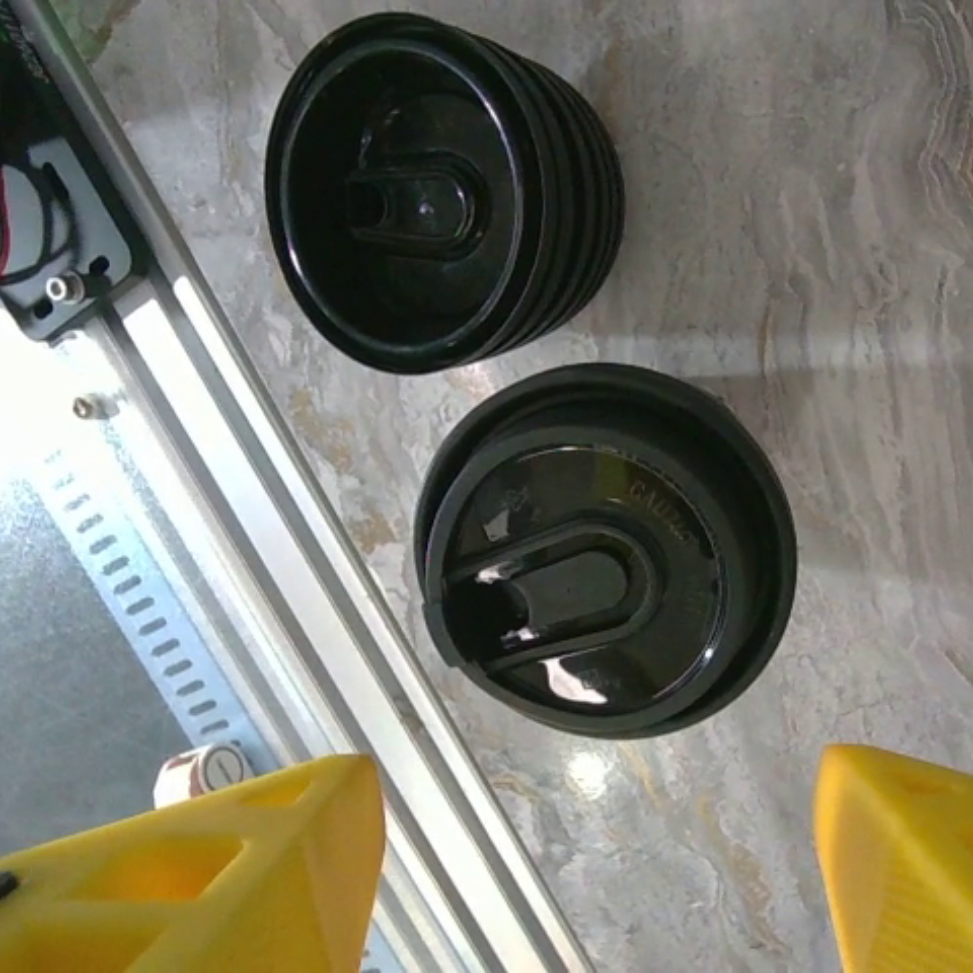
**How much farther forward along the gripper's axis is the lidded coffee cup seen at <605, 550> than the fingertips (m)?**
0.076

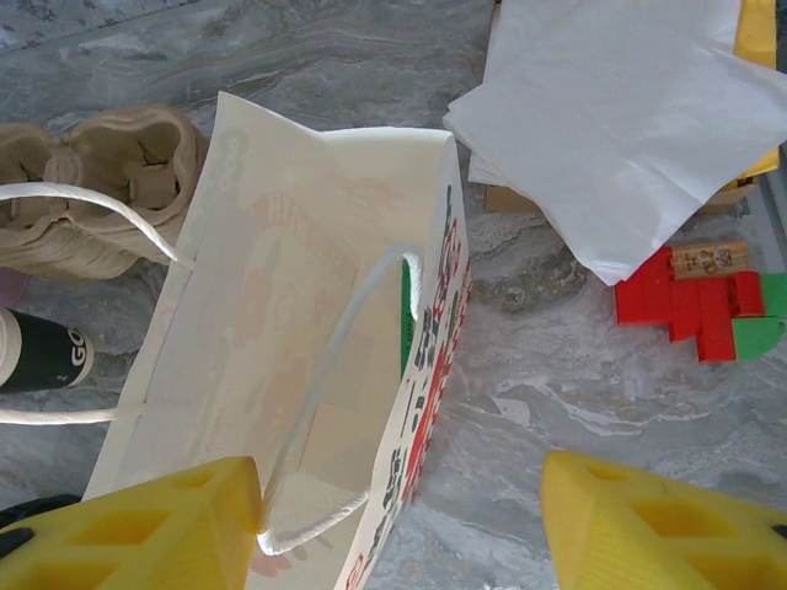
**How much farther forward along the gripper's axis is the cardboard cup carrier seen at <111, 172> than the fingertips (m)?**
0.338

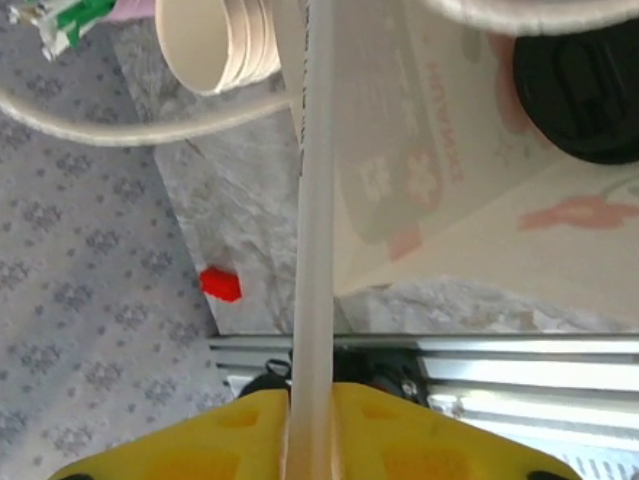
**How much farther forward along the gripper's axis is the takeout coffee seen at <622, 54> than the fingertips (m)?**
0.155

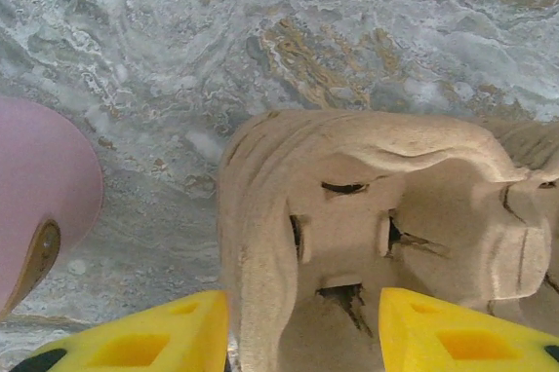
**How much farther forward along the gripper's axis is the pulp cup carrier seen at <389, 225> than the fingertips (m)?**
0.071

